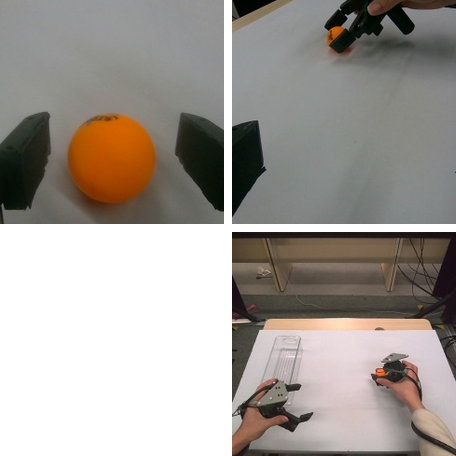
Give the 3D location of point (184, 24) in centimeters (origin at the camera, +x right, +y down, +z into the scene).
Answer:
(6.4, -7.8, 18.6)

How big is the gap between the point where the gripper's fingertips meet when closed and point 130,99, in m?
0.035

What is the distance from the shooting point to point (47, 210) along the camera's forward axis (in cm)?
10.2

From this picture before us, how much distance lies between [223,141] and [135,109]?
0.070 m

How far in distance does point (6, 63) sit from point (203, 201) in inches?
6.15

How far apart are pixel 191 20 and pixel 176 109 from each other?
100 millimetres

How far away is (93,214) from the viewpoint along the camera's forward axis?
0.104 meters

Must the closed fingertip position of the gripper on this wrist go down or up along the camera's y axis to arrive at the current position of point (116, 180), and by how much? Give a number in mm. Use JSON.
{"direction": "down", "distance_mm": 22}

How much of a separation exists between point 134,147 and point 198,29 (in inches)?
5.84

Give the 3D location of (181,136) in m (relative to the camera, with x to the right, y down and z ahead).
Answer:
(0.032, 0.011, 0.097)

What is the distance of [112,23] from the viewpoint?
177mm

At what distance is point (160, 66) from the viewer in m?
0.159

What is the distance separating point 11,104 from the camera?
0.128m

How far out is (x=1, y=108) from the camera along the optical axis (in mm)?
126

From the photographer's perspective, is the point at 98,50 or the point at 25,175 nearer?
the point at 25,175

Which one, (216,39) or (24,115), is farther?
(216,39)

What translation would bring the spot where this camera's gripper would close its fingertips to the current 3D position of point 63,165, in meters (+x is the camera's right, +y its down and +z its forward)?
(-0.027, 0.024, 0.001)

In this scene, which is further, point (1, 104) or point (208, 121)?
point (1, 104)

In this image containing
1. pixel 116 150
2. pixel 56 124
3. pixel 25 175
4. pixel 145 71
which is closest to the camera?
pixel 25 175

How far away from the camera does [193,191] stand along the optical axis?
0.117m

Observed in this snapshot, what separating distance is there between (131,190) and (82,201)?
32mm

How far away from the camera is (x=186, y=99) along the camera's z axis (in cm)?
14.7

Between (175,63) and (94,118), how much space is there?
0.097m

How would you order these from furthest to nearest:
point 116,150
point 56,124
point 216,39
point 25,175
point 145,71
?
1. point 216,39
2. point 145,71
3. point 56,124
4. point 116,150
5. point 25,175

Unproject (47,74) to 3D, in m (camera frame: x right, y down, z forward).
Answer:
(-0.047, -0.027, 0.143)

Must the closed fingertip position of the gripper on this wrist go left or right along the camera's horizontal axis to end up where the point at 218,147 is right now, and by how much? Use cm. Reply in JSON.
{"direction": "right", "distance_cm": 3.7}

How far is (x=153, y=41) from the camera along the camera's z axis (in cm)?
17.1
